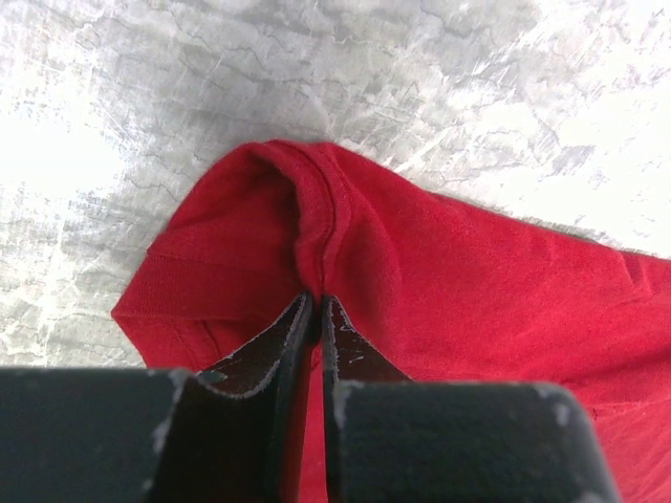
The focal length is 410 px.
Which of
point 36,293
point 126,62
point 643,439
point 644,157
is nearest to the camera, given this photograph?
point 126,62

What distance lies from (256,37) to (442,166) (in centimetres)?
7.8

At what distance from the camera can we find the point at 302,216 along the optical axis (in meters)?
0.132

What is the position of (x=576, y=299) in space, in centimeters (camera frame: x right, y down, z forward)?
(12.0, 2.2, 20.1)

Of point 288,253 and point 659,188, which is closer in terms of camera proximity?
point 288,253

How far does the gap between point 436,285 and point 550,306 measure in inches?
2.73

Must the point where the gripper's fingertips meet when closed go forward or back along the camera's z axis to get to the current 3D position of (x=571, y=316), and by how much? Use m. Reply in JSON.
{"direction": "forward", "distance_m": 0.060}

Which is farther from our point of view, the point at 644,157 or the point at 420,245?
the point at 644,157

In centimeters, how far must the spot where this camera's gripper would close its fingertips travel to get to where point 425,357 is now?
7.2

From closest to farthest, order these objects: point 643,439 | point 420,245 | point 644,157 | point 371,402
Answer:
point 371,402, point 420,245, point 644,157, point 643,439

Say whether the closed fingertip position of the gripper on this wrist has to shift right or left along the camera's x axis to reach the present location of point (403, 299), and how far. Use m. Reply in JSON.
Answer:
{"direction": "right", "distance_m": 0.034}

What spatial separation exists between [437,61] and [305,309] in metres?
0.090

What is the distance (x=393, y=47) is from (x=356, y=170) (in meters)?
0.039

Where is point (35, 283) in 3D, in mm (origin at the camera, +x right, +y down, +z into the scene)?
(-93, 9, 126)

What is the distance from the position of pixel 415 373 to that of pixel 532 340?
6.6cm

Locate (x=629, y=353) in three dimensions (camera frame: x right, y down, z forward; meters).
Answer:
(0.176, 0.059, 0.242)

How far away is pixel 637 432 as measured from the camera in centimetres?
31.2

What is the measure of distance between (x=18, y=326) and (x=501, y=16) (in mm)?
185

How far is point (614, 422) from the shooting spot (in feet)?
0.957

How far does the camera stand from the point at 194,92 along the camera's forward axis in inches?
4.51

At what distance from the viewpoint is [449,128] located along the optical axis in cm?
14.4

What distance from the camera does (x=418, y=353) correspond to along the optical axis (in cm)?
19.0

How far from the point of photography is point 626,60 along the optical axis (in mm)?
154

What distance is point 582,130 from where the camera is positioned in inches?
6.42

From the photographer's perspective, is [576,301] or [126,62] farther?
[576,301]

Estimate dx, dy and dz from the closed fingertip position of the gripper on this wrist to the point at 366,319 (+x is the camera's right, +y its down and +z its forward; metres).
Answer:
(0.019, 0.008, 0.012)

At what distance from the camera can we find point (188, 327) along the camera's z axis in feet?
0.454
